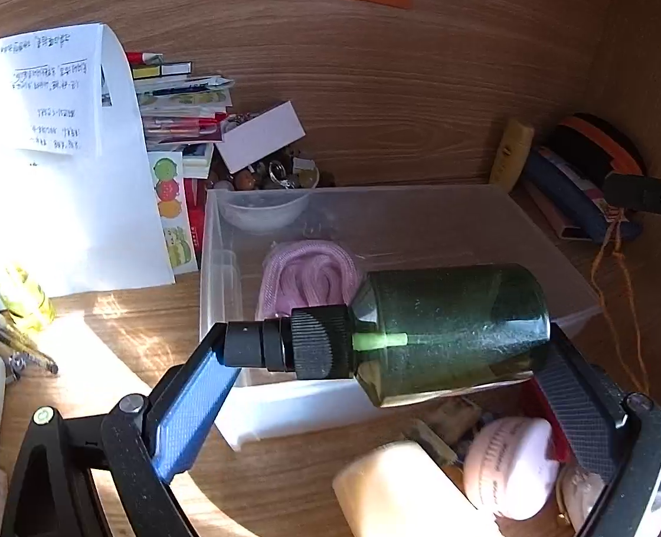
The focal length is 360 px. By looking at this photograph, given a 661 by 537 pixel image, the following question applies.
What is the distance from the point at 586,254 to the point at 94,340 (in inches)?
20.24

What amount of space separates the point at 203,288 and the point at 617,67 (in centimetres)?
55.9

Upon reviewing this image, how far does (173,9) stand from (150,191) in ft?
0.553

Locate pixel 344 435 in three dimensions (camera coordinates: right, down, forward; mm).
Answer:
(6, 105, 211)

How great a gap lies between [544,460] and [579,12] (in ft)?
1.724

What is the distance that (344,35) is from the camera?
29.8 centimetres

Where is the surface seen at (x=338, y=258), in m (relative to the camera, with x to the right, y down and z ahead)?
(0.006, -0.008, 0.287)

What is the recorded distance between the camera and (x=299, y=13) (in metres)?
0.272

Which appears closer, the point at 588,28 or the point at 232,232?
the point at 232,232

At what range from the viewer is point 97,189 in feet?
0.662

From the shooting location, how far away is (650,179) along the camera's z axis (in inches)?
5.42

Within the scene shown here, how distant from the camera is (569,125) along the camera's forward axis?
1.267 ft

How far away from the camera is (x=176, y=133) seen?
0.697ft

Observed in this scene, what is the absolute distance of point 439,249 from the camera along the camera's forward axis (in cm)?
34.3

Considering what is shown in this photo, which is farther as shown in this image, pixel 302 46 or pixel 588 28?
pixel 588 28

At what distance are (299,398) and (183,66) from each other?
0.803 feet

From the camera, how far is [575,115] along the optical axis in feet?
1.262

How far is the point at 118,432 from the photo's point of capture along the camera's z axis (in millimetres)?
63

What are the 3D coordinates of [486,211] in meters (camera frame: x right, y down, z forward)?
(0.149, -0.053, 0.323)

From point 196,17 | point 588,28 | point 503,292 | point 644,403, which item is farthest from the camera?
point 588,28

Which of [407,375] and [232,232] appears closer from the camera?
[407,375]

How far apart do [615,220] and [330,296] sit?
1.136 feet

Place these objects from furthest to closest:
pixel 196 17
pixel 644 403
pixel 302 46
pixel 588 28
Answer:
1. pixel 588 28
2. pixel 302 46
3. pixel 196 17
4. pixel 644 403
